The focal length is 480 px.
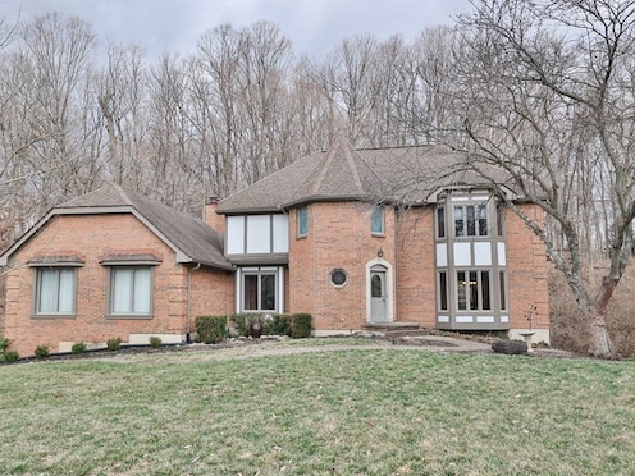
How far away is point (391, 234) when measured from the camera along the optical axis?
17779 millimetres

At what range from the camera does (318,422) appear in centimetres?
583

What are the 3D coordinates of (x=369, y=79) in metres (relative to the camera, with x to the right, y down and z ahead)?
(3.30, -10.21, 31.87)

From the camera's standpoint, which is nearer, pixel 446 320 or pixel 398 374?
pixel 398 374

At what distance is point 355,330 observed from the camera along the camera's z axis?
16.5m

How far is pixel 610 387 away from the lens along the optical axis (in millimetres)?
7583

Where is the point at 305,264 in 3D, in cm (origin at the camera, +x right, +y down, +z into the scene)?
(-46, 94, 1733)

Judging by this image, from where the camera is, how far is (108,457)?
4.79 metres

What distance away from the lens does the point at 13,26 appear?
15.4 feet

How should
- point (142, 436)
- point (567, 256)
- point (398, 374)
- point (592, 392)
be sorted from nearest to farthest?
point (142, 436) → point (592, 392) → point (398, 374) → point (567, 256)

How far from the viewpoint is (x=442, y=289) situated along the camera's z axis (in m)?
18.0

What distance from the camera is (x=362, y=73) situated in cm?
3203

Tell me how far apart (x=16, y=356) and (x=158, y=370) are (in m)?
6.23

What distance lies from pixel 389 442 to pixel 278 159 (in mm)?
27168

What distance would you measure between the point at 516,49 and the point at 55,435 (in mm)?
12099

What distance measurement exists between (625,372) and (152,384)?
8298 millimetres

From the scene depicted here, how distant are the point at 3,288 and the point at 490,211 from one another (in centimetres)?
2748

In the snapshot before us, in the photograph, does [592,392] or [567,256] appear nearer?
[592,392]

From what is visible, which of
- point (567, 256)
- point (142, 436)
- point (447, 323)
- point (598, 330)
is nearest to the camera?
point (142, 436)

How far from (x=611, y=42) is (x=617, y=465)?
32.3 ft

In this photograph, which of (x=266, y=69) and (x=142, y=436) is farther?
(x=266, y=69)

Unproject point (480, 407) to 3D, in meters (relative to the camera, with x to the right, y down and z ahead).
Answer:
(2.15, 2.24, 6.49)

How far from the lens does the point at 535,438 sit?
5.18 m
